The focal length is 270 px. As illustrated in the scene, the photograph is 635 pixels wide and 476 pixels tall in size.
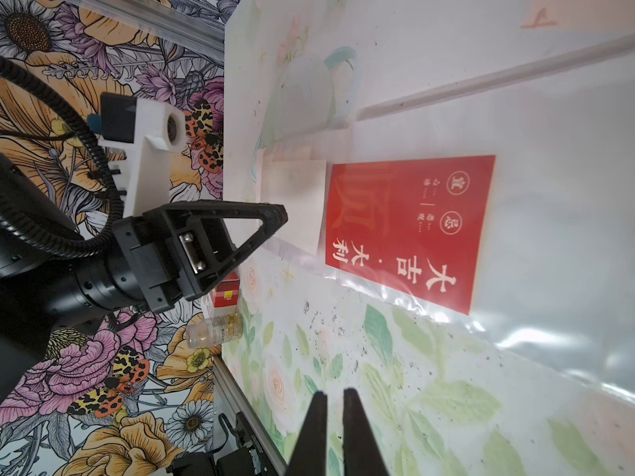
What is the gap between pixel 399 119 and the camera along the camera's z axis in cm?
21.3

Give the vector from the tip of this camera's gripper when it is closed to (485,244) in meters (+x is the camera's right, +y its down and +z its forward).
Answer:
(0.099, -0.050, 0.068)

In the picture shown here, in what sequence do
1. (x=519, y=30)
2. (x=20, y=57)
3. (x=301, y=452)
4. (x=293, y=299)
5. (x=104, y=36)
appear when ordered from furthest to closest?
(x=104, y=36), (x=20, y=57), (x=293, y=299), (x=519, y=30), (x=301, y=452)

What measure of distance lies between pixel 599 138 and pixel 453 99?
0.278 ft

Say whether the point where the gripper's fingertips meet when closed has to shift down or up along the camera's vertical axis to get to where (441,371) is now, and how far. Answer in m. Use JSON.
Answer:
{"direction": "down", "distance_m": 0.041}

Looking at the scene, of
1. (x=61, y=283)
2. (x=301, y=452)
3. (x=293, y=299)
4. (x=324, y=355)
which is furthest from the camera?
(x=293, y=299)

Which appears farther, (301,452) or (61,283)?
(61,283)

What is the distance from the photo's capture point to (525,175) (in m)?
0.14

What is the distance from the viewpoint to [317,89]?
32.2 centimetres

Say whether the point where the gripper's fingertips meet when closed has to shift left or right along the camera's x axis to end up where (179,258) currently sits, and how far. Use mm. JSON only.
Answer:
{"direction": "left", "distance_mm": 106}

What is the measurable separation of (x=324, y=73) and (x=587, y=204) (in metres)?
0.27

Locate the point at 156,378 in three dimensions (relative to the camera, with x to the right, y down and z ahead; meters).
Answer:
(-0.384, 0.315, 0.651)

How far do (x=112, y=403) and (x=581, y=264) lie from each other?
2.728ft

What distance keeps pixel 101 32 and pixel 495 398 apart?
0.80m

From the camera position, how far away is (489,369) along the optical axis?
16.7 cm

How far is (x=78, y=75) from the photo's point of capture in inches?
21.23

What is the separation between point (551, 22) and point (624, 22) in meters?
0.03

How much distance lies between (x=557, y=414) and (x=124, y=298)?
0.30m

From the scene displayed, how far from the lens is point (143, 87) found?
59.3 cm

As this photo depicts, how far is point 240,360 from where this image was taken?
1.863ft

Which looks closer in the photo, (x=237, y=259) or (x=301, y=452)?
(x=301, y=452)

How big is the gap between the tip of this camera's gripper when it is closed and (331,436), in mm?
272

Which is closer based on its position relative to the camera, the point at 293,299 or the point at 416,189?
the point at 416,189

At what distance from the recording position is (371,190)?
234mm

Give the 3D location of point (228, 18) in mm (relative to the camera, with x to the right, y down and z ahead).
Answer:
(-187, -433, 596)

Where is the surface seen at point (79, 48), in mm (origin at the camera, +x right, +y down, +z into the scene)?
(-441, -329, 536)

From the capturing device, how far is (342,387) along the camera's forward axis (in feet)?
0.96
